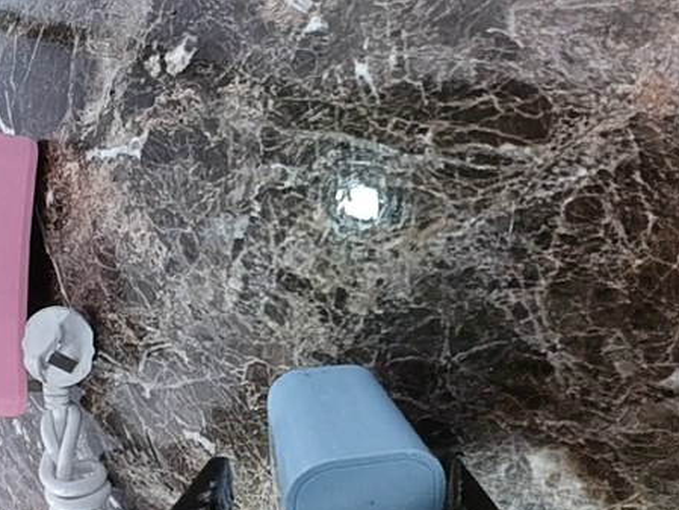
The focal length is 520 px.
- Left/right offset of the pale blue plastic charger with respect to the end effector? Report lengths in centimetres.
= right: 0.5
